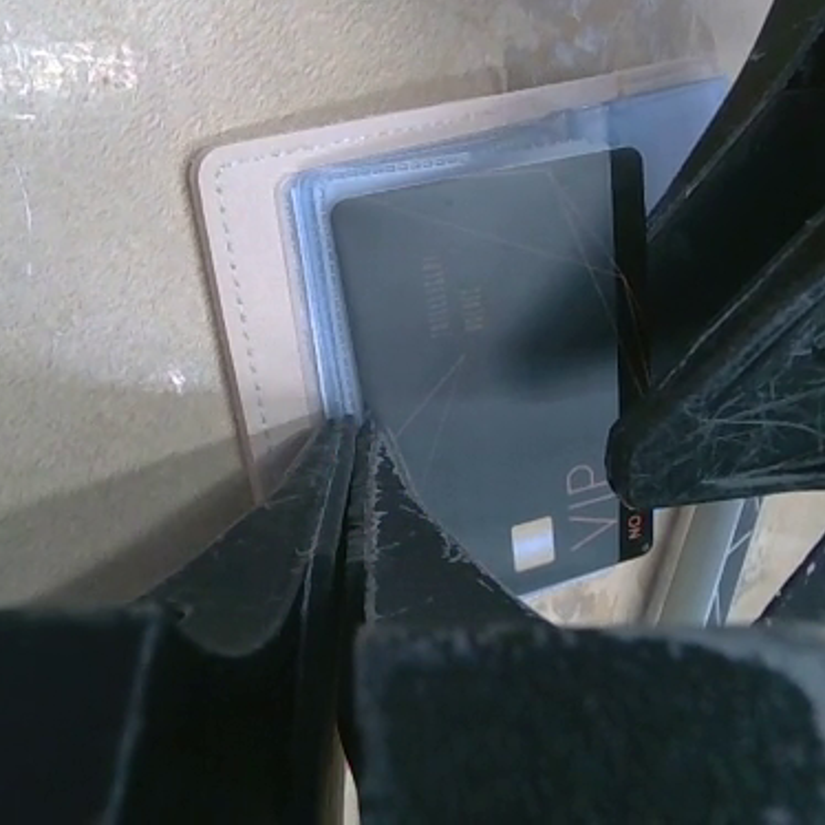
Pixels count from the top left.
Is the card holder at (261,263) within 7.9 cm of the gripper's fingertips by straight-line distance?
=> yes
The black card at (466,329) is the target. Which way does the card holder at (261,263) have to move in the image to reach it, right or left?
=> right
